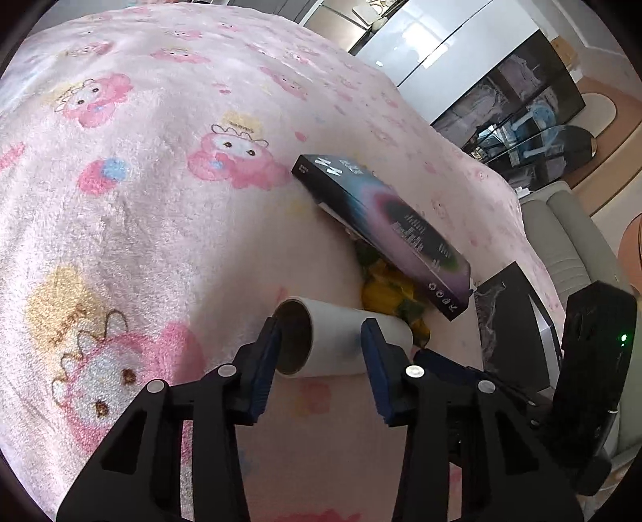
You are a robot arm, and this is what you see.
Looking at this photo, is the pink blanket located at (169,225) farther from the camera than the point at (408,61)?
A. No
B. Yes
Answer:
A
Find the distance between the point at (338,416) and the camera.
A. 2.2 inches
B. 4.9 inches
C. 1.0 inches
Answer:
B
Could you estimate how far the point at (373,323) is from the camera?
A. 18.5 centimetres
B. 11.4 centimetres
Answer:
B
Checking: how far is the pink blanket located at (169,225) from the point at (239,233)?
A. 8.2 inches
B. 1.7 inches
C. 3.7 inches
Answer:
B
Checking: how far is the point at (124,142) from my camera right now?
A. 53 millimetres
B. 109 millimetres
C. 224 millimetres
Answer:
B
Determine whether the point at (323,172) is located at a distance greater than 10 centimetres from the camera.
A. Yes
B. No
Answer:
A
